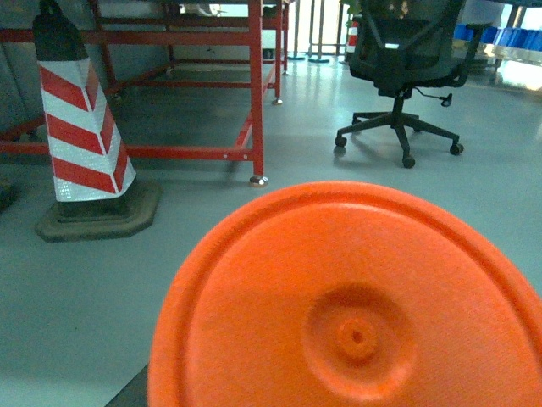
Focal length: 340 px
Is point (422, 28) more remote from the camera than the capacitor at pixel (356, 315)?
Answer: yes
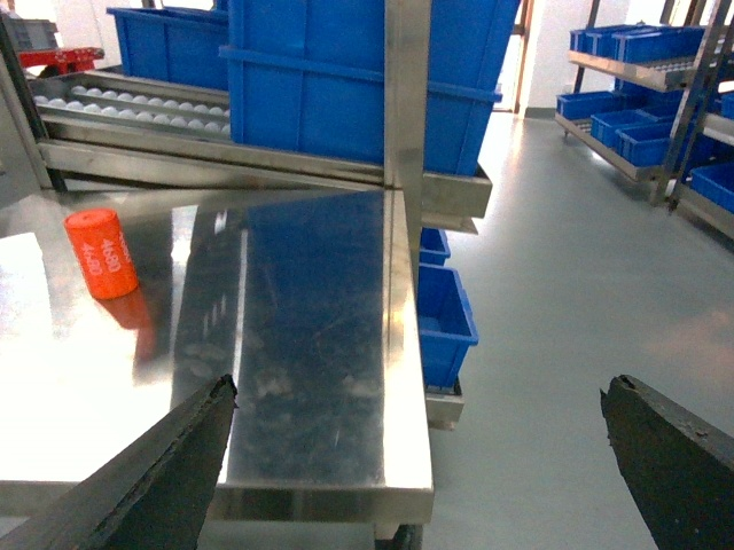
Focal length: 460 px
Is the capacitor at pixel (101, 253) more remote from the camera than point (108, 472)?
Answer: yes
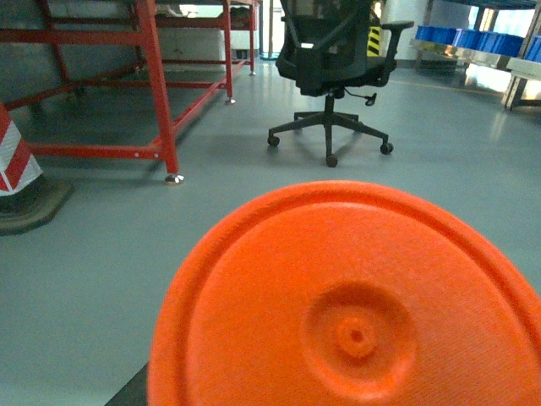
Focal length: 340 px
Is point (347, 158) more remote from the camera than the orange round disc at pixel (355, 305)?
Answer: yes
